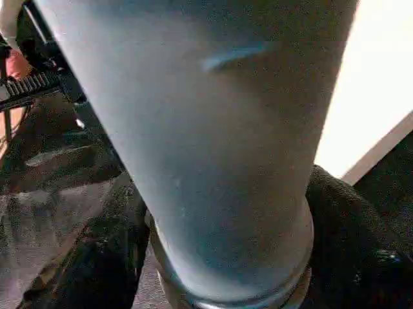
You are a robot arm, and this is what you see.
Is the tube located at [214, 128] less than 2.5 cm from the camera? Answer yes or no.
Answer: no
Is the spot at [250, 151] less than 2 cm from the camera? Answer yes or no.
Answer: no
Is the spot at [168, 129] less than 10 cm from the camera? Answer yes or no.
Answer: yes
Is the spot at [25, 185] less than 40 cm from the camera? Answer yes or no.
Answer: yes
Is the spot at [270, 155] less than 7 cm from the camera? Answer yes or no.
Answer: yes
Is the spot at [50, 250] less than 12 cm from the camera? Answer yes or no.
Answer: no
